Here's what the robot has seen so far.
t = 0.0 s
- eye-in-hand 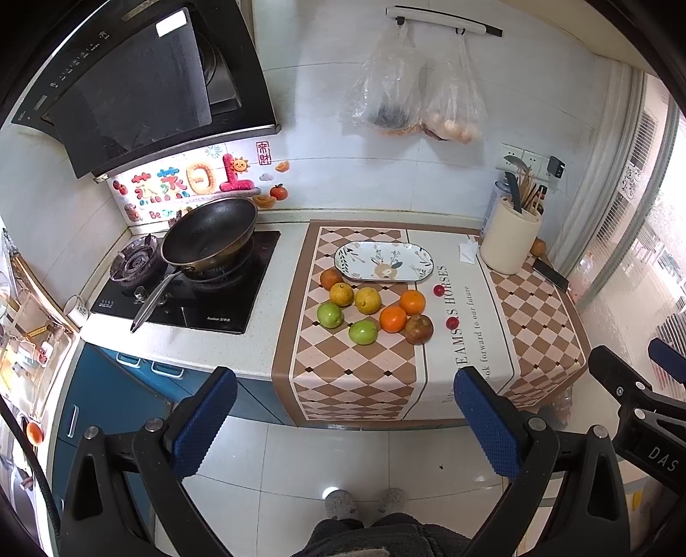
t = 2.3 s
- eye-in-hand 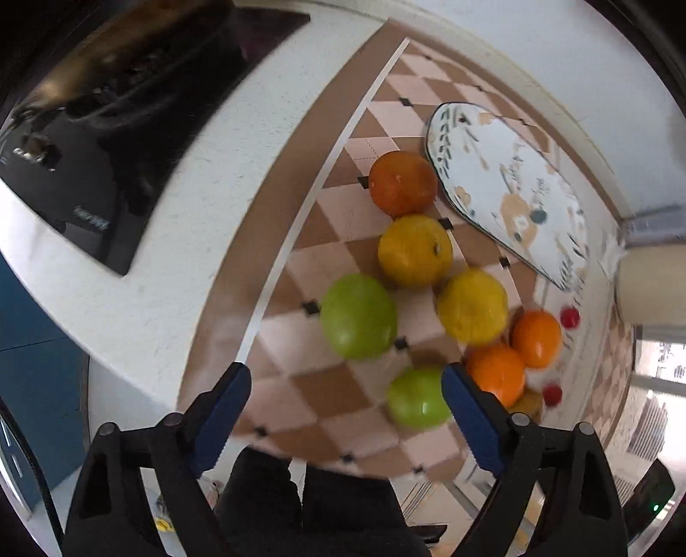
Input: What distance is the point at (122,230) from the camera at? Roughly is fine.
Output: 17 centimeters
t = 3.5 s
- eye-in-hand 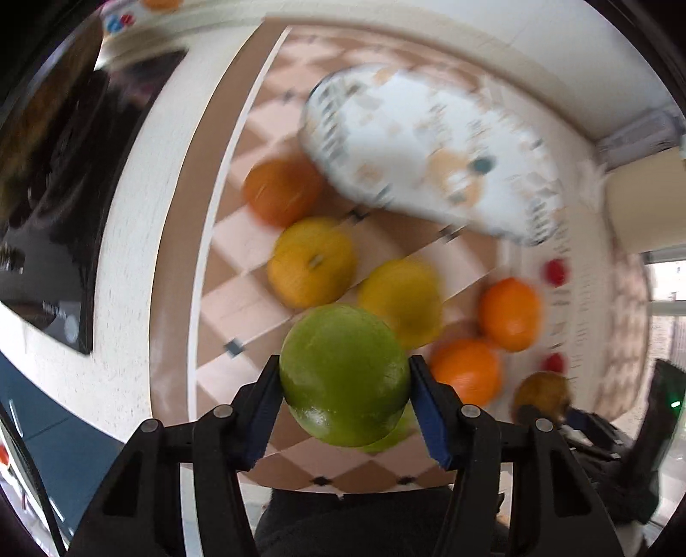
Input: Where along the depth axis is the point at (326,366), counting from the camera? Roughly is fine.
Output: 9 centimeters
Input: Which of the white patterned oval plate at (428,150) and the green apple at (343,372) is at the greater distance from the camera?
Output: The white patterned oval plate
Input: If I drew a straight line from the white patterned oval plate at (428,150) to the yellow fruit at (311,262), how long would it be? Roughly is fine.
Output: 16 centimeters
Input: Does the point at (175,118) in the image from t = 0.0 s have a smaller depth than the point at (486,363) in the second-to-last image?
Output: No
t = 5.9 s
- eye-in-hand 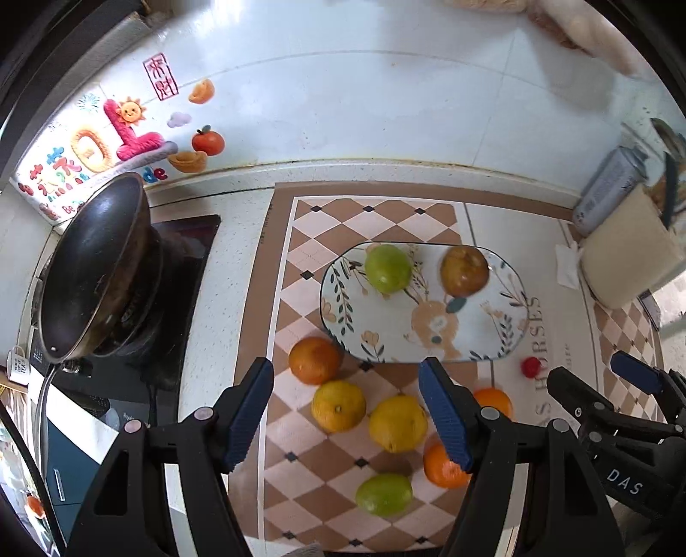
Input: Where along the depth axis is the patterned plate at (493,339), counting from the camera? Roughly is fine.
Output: 30 centimeters
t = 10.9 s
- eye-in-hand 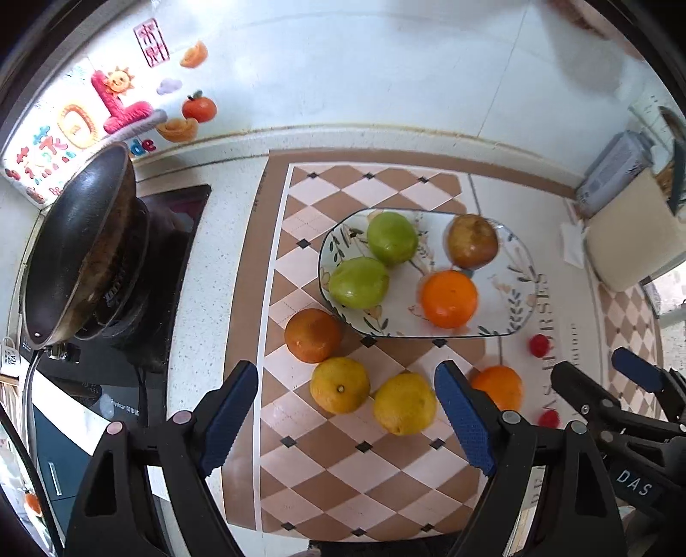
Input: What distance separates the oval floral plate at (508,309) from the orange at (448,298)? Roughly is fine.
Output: 11 centimeters
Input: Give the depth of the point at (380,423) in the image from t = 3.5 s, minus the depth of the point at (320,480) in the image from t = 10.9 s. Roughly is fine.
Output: -14 centimeters
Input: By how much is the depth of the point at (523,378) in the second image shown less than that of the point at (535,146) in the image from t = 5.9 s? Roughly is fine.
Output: 10 centimeters
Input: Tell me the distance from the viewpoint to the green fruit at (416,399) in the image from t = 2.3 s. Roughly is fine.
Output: 19 centimeters
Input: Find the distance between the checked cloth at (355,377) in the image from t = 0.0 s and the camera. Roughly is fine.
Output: 52 centimeters
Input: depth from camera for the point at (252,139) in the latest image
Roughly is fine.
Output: 35 centimeters
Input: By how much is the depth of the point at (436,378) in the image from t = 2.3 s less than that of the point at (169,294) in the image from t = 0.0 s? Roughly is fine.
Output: 49 centimeters
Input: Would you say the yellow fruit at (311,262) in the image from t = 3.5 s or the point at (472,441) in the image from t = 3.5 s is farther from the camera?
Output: The yellow fruit at (311,262) in the image from t = 3.5 s
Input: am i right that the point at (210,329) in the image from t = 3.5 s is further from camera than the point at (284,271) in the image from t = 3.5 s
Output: Yes
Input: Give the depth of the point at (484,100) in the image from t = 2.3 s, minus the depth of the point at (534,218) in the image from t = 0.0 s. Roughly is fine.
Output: -33 centimeters
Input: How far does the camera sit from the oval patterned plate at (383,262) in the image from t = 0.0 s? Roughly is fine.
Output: 74 centimeters
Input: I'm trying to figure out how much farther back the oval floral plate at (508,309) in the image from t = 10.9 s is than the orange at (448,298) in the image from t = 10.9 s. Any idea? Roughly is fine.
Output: 4 centimeters
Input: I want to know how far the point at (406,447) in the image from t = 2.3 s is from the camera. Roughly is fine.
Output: 22 centimeters
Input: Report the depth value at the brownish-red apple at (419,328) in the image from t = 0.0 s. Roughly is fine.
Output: 54 centimeters
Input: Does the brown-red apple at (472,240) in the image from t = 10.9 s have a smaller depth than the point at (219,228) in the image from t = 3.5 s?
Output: No
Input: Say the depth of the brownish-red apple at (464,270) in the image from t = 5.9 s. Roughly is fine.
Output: 28 centimeters
